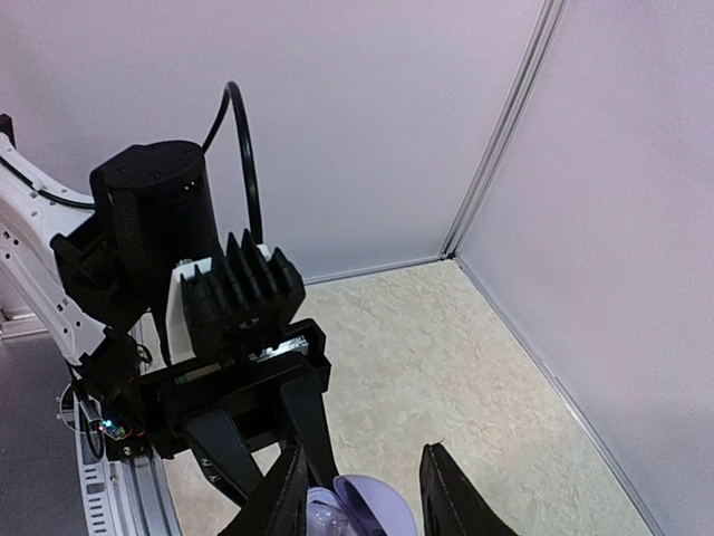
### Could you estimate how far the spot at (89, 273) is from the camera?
0.209 meters

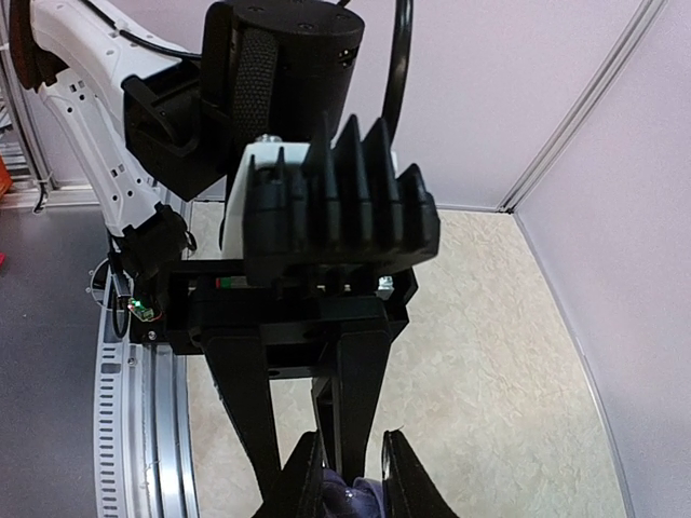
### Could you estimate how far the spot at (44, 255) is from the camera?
0.455 meters

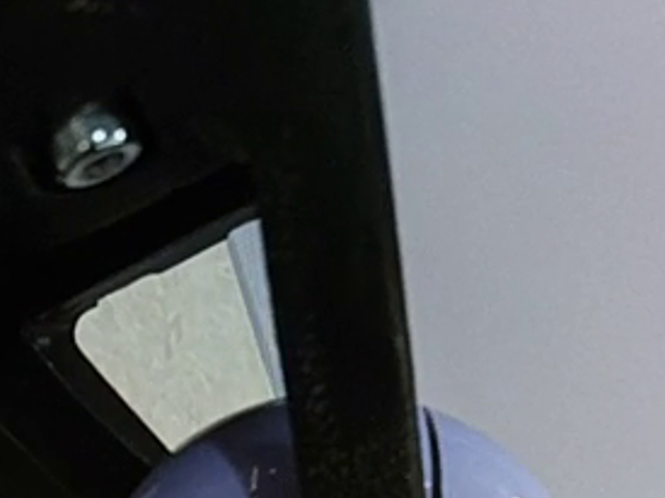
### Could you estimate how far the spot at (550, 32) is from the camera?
0.679 meters

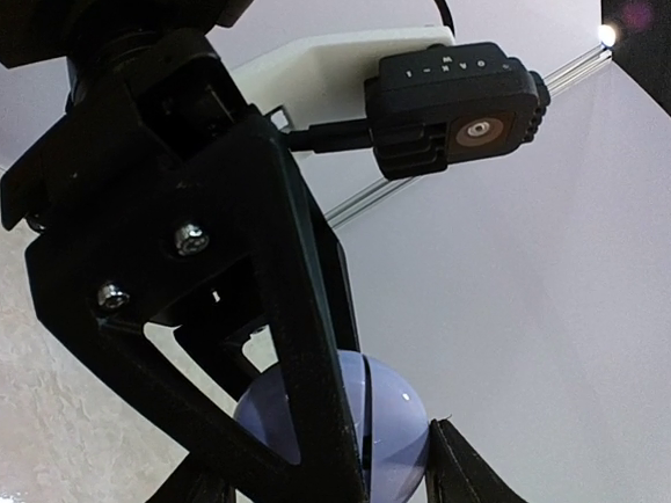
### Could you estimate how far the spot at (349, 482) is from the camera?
0.066 meters

